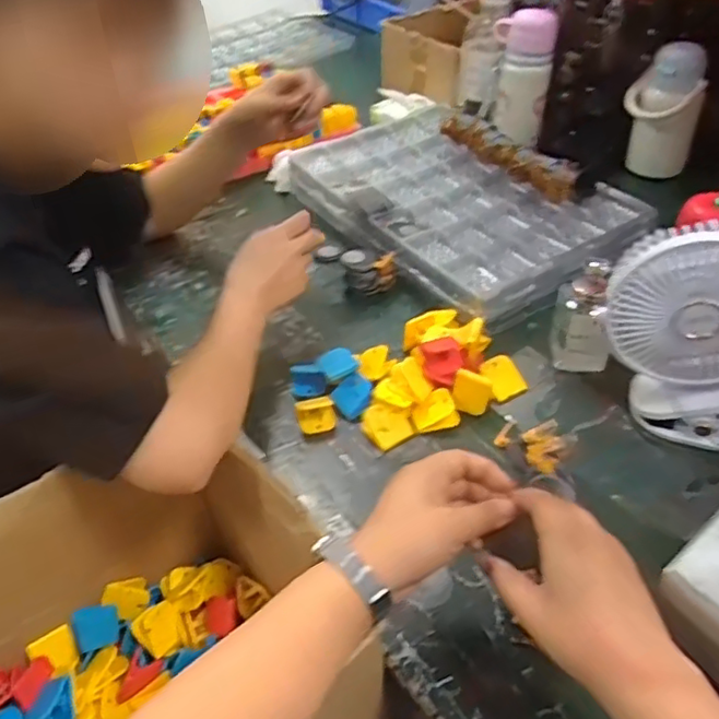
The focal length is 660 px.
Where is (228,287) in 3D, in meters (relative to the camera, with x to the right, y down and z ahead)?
(-0.133, -0.073, 0.679)

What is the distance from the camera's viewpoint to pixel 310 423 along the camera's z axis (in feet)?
2.157

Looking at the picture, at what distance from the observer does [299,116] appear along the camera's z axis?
0.729 meters

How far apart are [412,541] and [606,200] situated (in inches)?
24.21

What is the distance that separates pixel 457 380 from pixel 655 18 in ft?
2.030

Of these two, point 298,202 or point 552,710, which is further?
point 298,202

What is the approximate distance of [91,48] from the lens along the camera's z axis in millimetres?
558

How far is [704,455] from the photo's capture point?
60.7cm

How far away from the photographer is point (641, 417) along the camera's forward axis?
640mm

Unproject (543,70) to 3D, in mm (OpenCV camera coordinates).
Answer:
(267, -419, 965)

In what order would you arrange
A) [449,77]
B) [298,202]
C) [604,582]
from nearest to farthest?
[604,582], [298,202], [449,77]

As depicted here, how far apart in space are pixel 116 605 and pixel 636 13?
994 millimetres

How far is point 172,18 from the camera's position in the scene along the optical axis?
0.562 meters

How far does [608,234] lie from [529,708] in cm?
58.0

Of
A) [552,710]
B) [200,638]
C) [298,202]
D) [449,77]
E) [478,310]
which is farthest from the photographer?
[449,77]

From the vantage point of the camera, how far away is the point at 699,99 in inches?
35.51

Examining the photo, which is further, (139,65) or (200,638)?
(200,638)

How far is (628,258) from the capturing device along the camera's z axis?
57.2cm

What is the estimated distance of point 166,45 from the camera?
57.1cm

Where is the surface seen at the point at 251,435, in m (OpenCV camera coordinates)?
(-0.106, 0.075, 0.654)

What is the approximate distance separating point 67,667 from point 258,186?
2.441 ft

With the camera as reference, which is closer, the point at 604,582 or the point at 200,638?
the point at 604,582

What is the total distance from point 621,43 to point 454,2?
1.473ft
